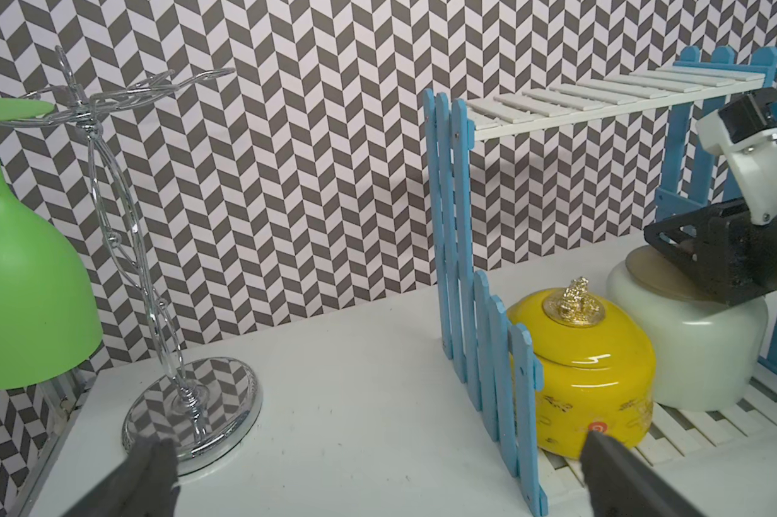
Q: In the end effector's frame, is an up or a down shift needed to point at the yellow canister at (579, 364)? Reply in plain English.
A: To aim directly at the yellow canister at (579, 364), the end effector must shift, in its own frame, down.
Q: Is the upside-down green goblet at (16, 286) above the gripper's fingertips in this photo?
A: Yes.
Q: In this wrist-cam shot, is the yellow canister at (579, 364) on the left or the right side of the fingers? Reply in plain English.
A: For alignment with the yellow canister at (579, 364), the direction of travel is right.
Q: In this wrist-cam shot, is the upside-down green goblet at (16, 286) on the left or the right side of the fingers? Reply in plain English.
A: For alignment with the upside-down green goblet at (16, 286), the direction of travel is left.
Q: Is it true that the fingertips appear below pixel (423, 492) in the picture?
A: No.
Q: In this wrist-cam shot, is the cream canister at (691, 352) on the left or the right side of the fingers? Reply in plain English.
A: For alignment with the cream canister at (691, 352), the direction of travel is right.
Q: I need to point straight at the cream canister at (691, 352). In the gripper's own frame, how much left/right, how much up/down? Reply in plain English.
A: The alignment correction needed for the cream canister at (691, 352) in the tool frame is 29.1 cm to the right and 18.3 cm down.
